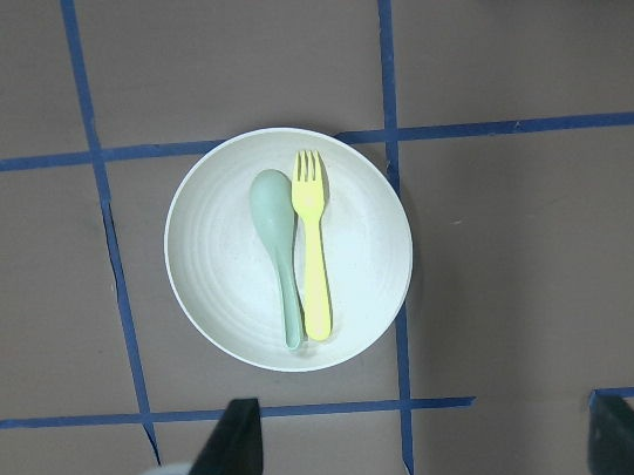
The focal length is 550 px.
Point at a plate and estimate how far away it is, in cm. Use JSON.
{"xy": [223, 258], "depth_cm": 46.0}
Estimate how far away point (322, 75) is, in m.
0.425
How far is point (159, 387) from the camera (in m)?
0.495
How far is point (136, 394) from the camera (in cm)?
49.7
